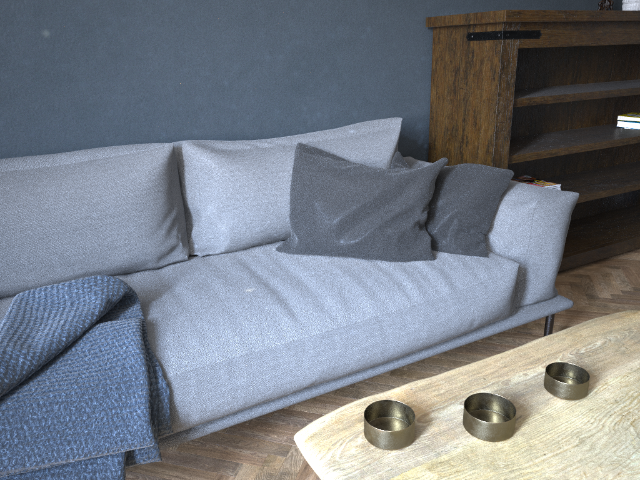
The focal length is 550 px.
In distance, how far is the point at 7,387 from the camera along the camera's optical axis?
3.68 ft

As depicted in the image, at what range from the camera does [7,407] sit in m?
1.11

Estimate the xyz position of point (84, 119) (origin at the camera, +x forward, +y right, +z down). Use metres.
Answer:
(1.86, -0.79, -0.43)

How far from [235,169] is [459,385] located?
3.67ft

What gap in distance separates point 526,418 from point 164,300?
40.5 inches

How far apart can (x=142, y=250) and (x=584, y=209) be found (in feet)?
8.45

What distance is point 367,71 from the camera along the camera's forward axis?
7.61ft

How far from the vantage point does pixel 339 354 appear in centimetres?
143

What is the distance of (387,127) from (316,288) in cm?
83

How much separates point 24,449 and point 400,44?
6.63 ft

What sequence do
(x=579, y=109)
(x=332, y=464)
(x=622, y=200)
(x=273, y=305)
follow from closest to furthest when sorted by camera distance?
(x=332, y=464) < (x=273, y=305) < (x=579, y=109) < (x=622, y=200)

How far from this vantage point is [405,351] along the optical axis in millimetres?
1530

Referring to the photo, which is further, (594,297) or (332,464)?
(594,297)

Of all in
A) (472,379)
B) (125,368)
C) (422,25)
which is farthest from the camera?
(422,25)

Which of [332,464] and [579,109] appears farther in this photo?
[579,109]

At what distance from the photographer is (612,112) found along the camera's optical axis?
3081mm

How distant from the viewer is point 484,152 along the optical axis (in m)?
2.26

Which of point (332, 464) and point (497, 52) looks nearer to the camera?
point (332, 464)

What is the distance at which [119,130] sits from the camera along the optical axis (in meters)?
1.92

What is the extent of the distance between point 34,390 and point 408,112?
1.88m

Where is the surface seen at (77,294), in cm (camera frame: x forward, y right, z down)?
(135, -59, 11)

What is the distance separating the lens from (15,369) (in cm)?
114

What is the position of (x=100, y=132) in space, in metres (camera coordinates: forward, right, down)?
(1.89, -0.75, -0.40)
